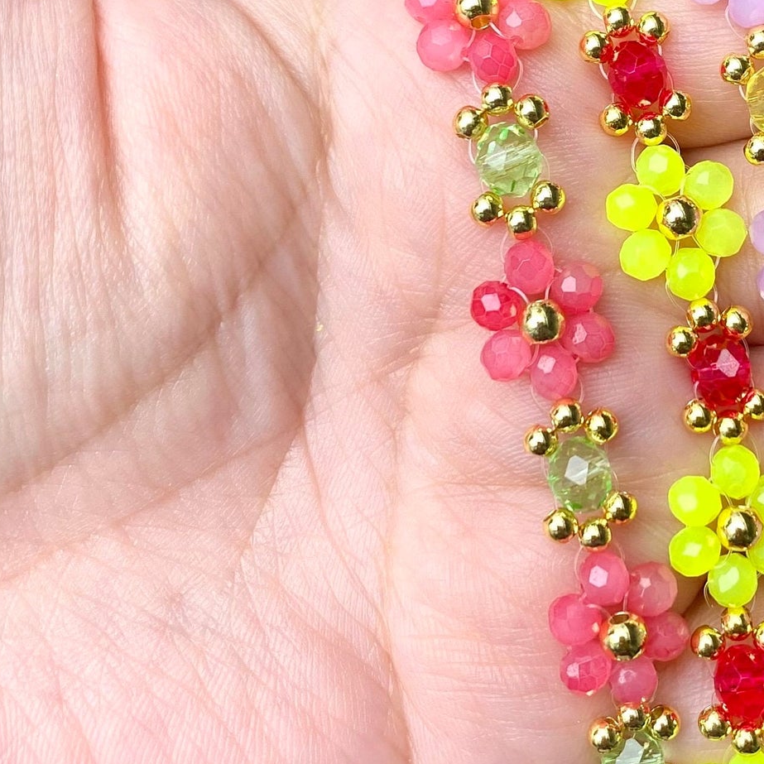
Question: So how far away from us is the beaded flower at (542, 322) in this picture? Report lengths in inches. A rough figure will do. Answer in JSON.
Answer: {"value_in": 7}

